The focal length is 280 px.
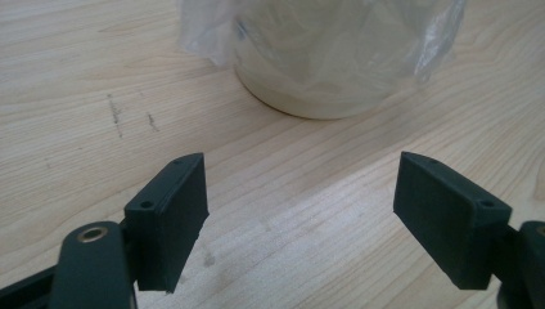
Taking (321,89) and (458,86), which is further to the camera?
(458,86)

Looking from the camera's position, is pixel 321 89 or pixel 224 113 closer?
pixel 321 89

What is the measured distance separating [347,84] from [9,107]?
0.735 ft

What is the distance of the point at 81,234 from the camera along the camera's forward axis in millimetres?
66

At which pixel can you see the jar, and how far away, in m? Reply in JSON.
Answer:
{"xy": [321, 77], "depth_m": 0.154}

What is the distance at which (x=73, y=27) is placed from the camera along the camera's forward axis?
0.24 metres

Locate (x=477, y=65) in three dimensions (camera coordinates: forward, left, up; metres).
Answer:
(0.247, -0.182, 0.080)

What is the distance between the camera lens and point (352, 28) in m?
0.13

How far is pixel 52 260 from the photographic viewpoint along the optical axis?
140 millimetres

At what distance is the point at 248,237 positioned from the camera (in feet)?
0.50

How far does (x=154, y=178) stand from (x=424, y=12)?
14.3cm

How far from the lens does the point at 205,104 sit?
0.20 metres

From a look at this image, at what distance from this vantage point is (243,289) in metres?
0.14

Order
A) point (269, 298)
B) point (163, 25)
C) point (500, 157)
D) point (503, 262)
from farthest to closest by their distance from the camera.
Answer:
point (163, 25) > point (500, 157) > point (269, 298) > point (503, 262)

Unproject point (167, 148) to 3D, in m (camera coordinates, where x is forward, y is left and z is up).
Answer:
(0.179, 0.068, 0.004)

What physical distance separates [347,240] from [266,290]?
5.2cm

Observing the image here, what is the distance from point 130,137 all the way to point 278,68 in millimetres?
106

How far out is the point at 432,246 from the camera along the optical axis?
0.08m
